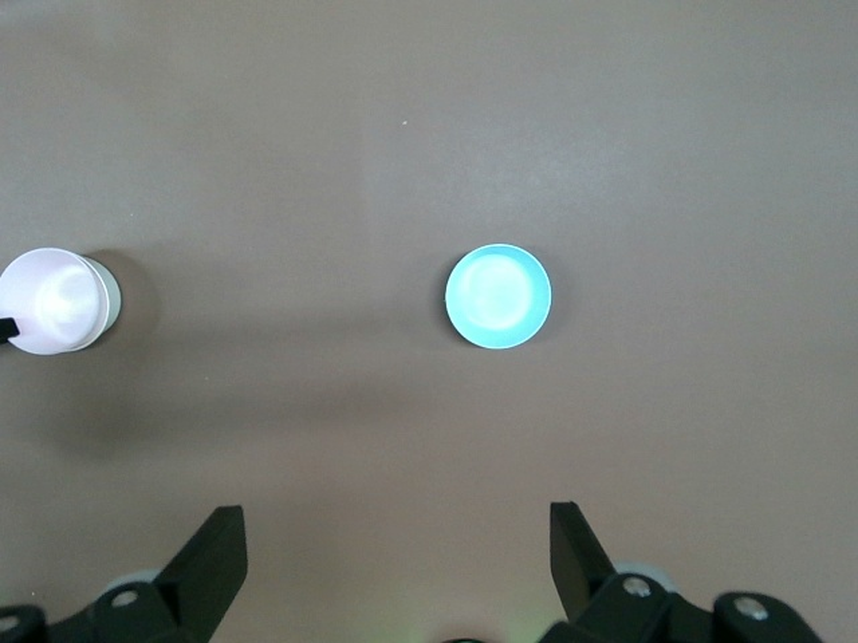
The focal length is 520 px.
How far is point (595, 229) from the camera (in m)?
0.62
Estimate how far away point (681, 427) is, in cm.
66.5
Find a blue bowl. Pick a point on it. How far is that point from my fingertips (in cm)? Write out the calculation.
Where the fingertips would meet: pixel (398, 512), depth ≈ 16.4 cm
Blue bowl: pixel (499, 287), depth ≈ 62.9 cm
Ahead = object depth - fingertip depth = 62.9 - 16.4 = 46.5 cm
Right of the fingertips ≈ 9.2 cm
Down from the fingertips ≈ -10.4 cm
Distance = sqrt(ahead^2 + right^2 + down^2) = sqrt(46.5^2 + 9.2^2 + (-10.4)^2) = 48.5 cm
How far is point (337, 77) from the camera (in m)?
0.60
